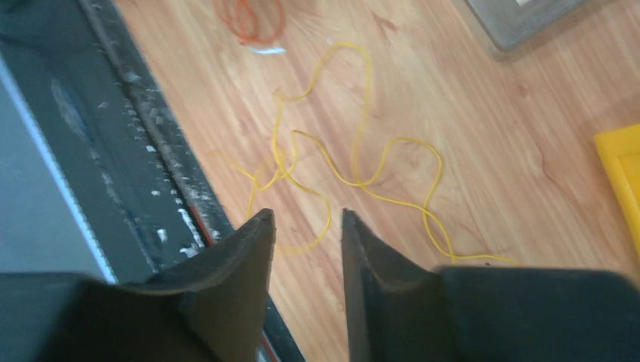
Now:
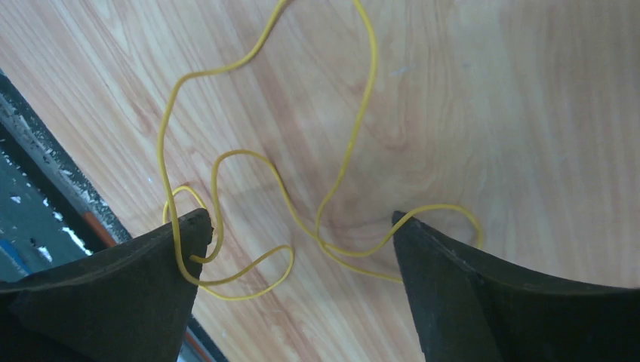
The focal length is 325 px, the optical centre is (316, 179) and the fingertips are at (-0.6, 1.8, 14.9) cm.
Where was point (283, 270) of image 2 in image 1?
[325, 219]
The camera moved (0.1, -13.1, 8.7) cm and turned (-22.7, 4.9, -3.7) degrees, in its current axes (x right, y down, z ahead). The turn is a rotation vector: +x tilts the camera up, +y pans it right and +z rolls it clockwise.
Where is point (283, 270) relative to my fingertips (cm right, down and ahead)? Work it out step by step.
Match in image 1: (325, 219)
Lens distortion: small
With the camera's turn undone = (325, 219) rotated by (22.7, -4.9, 3.7) degrees = (298, 87)
Shift in y = 87 - 270 = -183 px
Pixels from centre = 87 - 179 = -92 px
Depth = (focal length * move down - pixels from centre * move ahead) / shift = (325 * (-13.1) - (-92) * 8.7) / (-183) = (-4257.5 - (-800.4)) / (-183) = -3457.1 / (-183) = 18.9 cm
Right of the camera = (x - centre x) * depth / focal length = (283 - 316) * 18.9 / 325 = -1.9 cm
Down from the camera = (y - centre y) * depth / focal length = (270 - 179) * 18.9 / 325 = 5.3 cm
Offset = (right, down, depth) - fingertips = (-1.9, 5.3, 18.9) - (-0.6, 1.8, 14.9) = (-1.3, 3.5, 4.0) cm
Between the fingers? no
